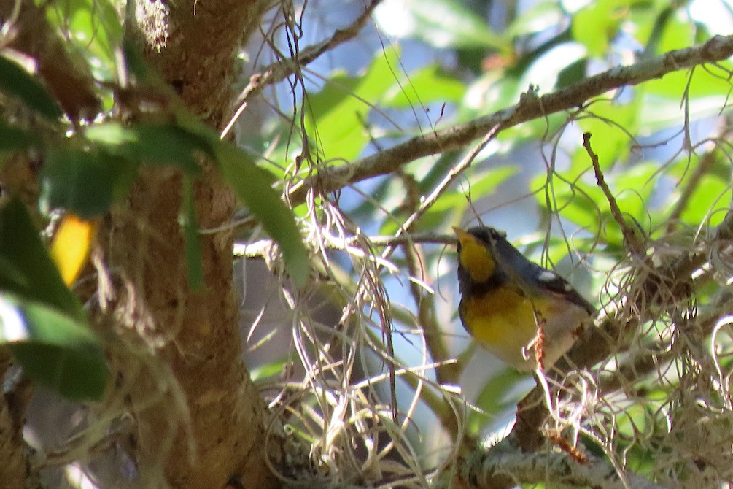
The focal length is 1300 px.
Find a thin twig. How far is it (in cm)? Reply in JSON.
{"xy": [613, 204], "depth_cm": 69.7}
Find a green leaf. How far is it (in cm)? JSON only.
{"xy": [231, 171], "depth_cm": 46.9}
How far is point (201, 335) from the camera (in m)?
0.693
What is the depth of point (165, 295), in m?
0.657
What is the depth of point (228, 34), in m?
0.642
